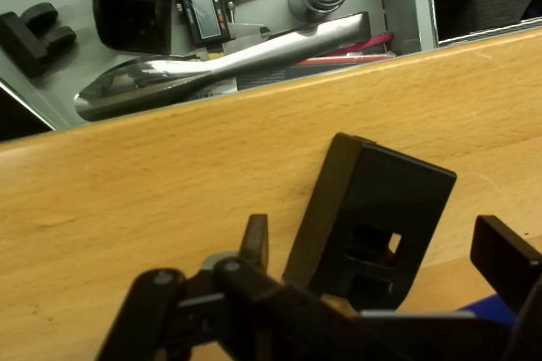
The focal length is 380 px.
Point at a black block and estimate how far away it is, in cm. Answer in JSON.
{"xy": [380, 194], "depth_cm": 15.6}
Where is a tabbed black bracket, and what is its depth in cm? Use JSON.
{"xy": [34, 44], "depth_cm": 27.0}
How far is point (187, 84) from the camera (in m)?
0.270
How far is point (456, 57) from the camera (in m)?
0.195
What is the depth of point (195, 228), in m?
0.190
